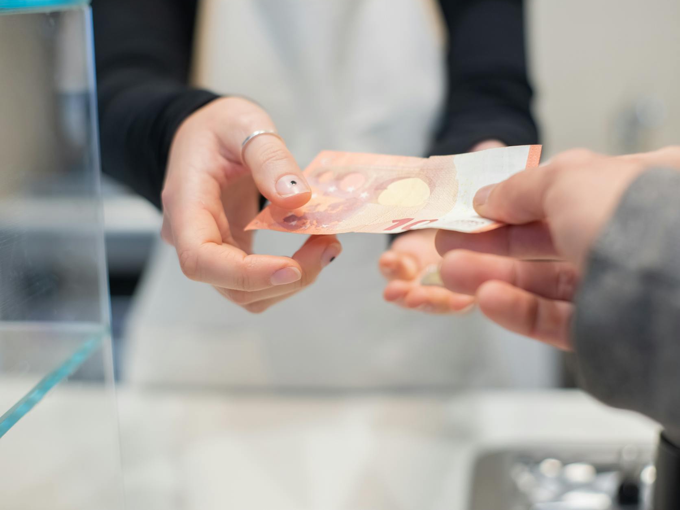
- the banknote at [397, 192] camera range: 33.3 cm
- more distant of the surface at [652, 295] / the surface at [247, 141]: The surface at [247, 141]
- point-to-point distance the surface at [15, 49]–the banknote at [397, 192]: 15.2 cm
- the surface at [15, 49] depth from viewpoint: 28.4 cm
- estimated 3D distance, the surface at [652, 295] to the surface at [208, 204]: 17.9 cm
- the surface at [208, 204] depth from viewpoint: 31.5 cm
